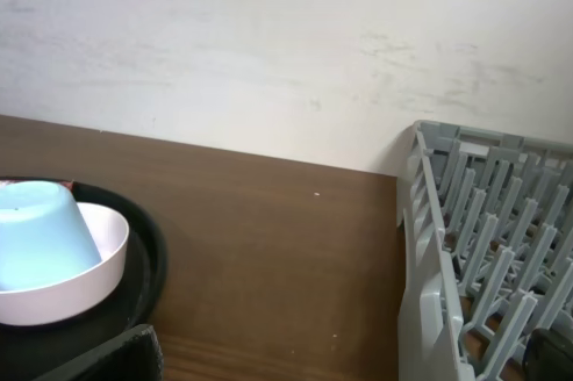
How much more must the gripper move forward for its fingers to be level with the blue cup seen at 40,250? A rough figure will do. Answer: 15 cm
At what distance from the camera does the white bowl seen at 40,306 appear? A rough figure will do. Answer: 26 cm
Which way is the white bowl seen at 40,306, left or right of the gripper jaws? Answer: Left
